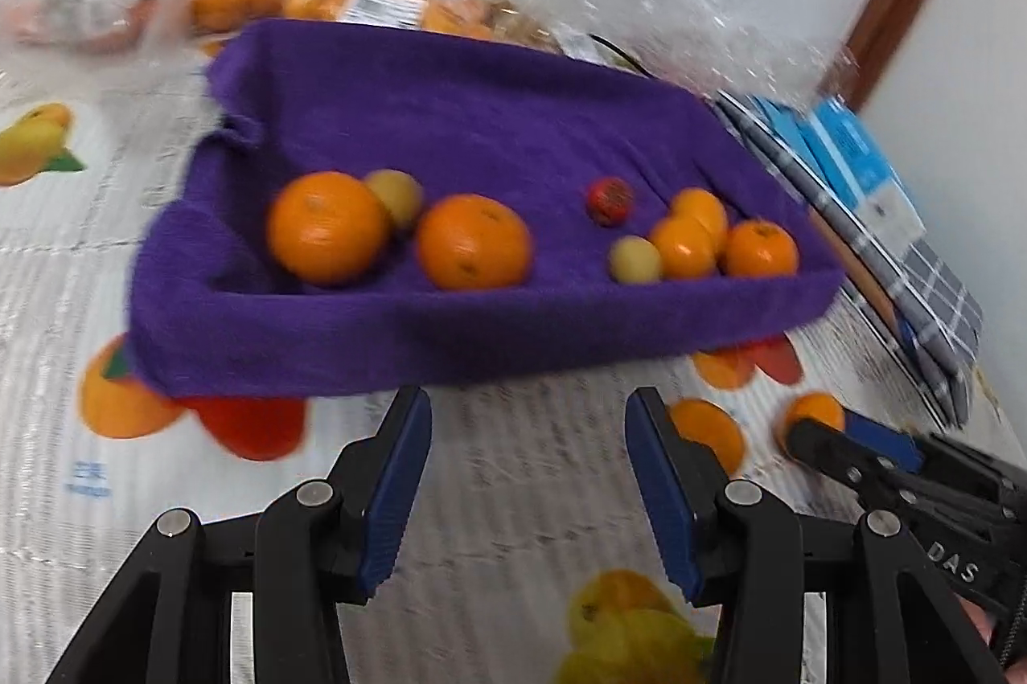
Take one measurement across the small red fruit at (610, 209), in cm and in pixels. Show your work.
Real size ~ 2.5 cm
Endpoints: (610, 177), (610, 227)
Size in pixels = 227 - 177 = 50 px
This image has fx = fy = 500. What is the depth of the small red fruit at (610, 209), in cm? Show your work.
Depth = focal length * real size / size in pixels = 500 * 2.5 / 50 = 25.0 cm
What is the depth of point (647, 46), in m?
0.400
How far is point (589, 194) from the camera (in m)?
0.248
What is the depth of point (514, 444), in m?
0.160
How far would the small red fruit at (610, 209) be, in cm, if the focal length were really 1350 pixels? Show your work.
Depth = focal length * real size / size in pixels = 1350 * 2.5 / 50 = 67.5 cm
